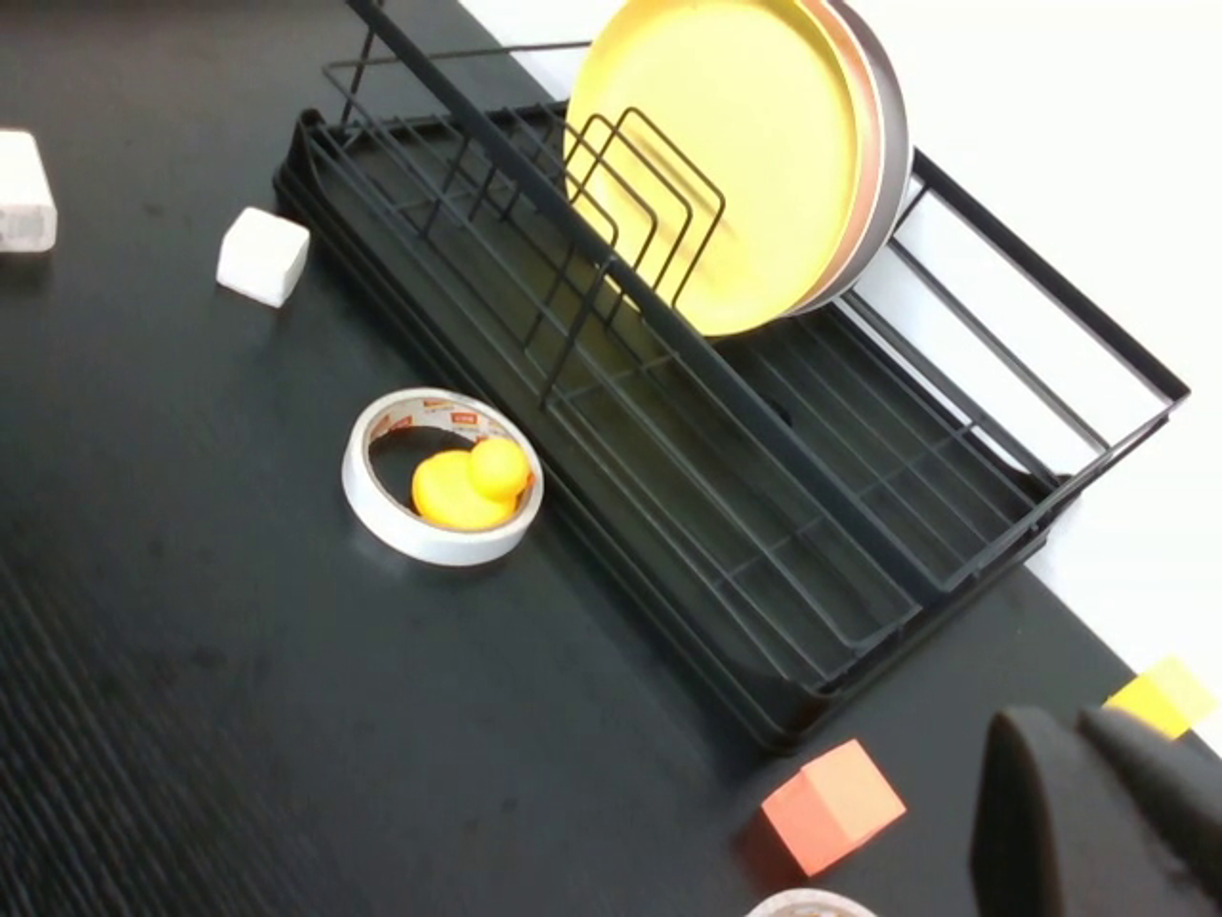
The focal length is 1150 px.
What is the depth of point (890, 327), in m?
0.782
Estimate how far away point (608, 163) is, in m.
0.689
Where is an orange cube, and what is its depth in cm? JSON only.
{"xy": [831, 805], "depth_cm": 49.1}
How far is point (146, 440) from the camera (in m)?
0.502
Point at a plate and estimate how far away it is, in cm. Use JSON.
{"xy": [736, 134], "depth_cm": 66.3}
